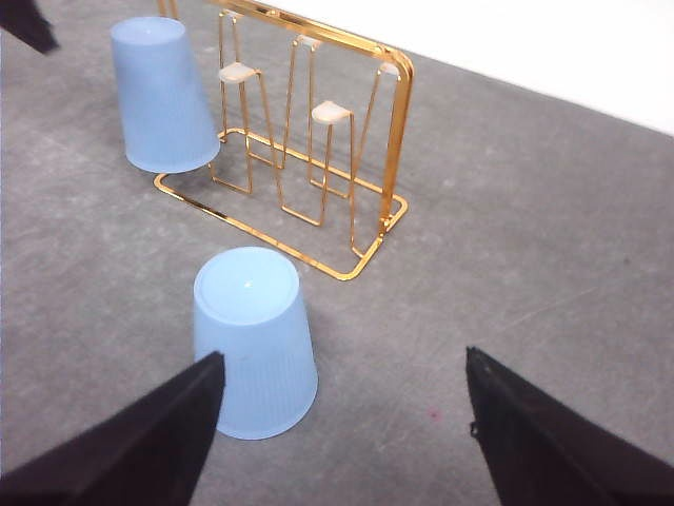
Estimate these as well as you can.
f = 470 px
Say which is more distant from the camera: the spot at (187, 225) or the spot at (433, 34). The spot at (433, 34)
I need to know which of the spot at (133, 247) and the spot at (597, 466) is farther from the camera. The spot at (133, 247)
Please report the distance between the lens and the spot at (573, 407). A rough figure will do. 34cm
